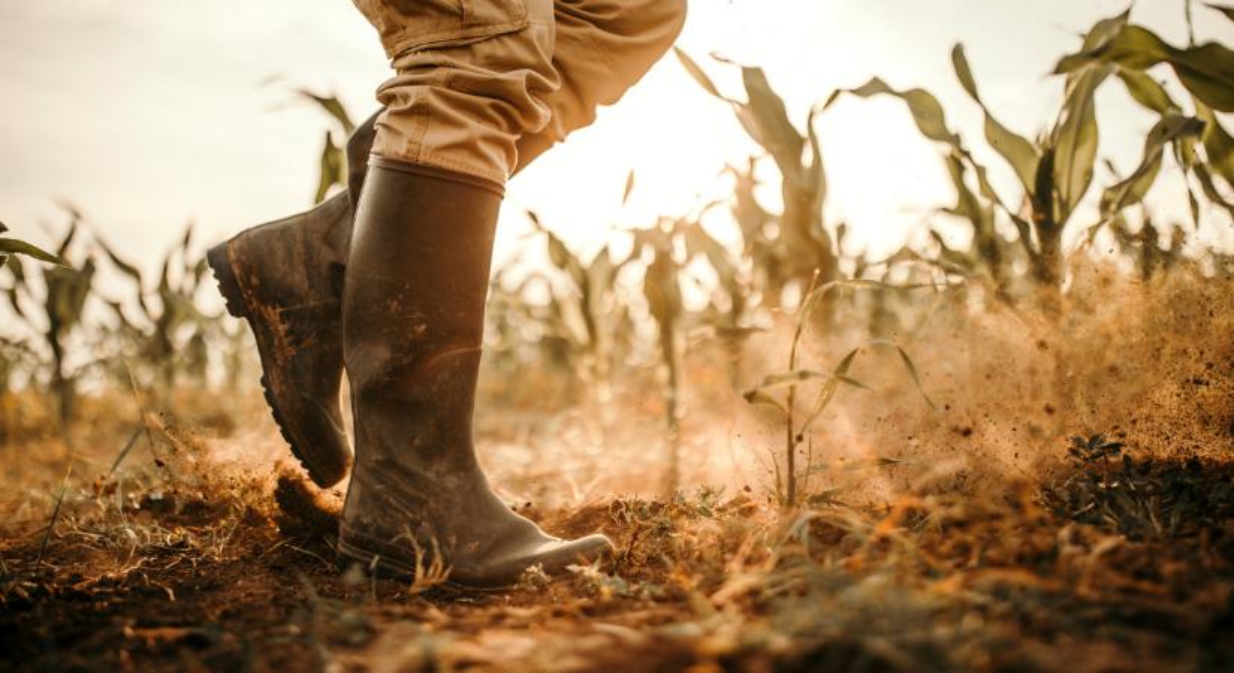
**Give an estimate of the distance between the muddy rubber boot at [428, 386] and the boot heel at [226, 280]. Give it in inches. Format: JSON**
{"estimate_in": 10.7}

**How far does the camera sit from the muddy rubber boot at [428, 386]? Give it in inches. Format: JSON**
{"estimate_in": 38.4}

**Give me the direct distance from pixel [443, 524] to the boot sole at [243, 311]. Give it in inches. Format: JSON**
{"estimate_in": 13.0}

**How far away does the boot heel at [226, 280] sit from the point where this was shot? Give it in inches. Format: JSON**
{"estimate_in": 42.5}

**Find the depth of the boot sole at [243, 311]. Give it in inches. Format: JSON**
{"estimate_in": 43.1}

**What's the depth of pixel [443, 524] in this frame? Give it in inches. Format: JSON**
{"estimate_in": 38.2}

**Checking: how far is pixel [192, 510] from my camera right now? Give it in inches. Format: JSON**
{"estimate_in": 49.0}

